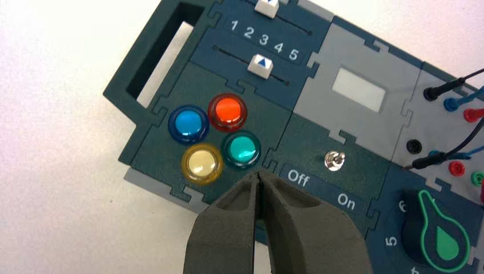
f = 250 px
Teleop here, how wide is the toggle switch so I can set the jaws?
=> 16 mm.
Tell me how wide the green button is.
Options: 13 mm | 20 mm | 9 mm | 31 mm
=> 31 mm
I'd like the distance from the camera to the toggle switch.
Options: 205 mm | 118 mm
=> 205 mm
